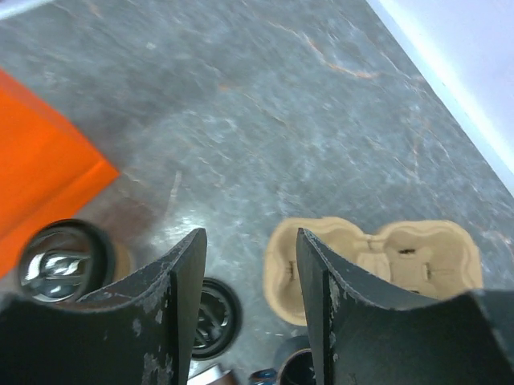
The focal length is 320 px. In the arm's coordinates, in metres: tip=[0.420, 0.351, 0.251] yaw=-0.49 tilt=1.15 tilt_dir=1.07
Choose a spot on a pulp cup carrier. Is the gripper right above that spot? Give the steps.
Pulp cup carrier: pixel (377, 253)
Going straight down, the gripper lands at: (246, 266)
Gap right in the image ≈ 0.134 m
Gap up in the image ≈ 0.009 m
Image right, in the arm's axes = (cos(yaw), sin(yaw)) = (cos(-0.49), sin(-0.49)) = (0.882, -0.471)
Image up, in the arm's axes = (-sin(yaw), cos(yaw)) = (0.471, 0.882)
Move = gap right * image right + gap up * image up = 0.134 * (0.882, -0.471) + 0.009 * (0.471, 0.882) = (0.122, -0.055) m
New position = tip + move = (0.420, 0.351) + (0.122, -0.055) = (0.542, 0.296) m
Length of the move = sqrt(0.122^2 + (-0.055)^2) = 0.134 m
Lined up (within 0.02 m)? 0.134 >= 0.02, so no
